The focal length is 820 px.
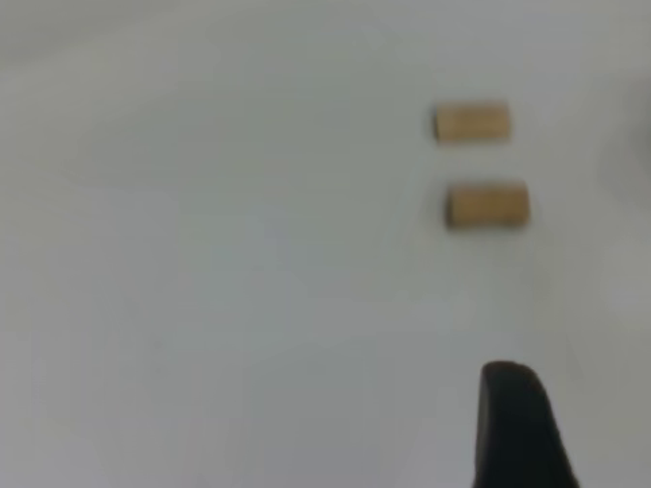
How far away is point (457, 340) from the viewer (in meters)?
0.62

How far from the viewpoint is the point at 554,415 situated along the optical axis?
22.74 inches

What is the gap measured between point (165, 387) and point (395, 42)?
34.5 cm

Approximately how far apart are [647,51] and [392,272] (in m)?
0.30

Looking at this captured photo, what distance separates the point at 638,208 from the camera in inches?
25.47

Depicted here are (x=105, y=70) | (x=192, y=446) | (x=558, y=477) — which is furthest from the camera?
(x=105, y=70)

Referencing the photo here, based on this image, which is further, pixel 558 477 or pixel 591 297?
pixel 591 297

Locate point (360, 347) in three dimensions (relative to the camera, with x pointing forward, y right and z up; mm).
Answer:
(617, 26, -77)

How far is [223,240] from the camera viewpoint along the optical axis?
2.139ft

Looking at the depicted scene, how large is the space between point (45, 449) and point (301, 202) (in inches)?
10.22

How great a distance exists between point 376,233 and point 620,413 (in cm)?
22.3

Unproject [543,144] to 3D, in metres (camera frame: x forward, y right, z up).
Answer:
(0.669, 0.179, 0.081)

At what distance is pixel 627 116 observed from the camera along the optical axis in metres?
0.68

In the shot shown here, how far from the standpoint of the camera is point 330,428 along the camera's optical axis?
597 mm

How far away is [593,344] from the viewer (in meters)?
0.61

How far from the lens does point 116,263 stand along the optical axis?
0.65 m

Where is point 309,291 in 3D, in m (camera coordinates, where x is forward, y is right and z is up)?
(0.634, -0.012, -0.037)

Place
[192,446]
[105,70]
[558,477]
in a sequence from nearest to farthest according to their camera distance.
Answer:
[558,477] → [192,446] → [105,70]

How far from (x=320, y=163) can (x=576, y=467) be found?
0.30m

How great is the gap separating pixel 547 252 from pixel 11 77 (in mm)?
467

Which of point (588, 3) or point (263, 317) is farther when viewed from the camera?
point (588, 3)

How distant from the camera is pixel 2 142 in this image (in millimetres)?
690

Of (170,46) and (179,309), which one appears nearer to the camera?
(179,309)
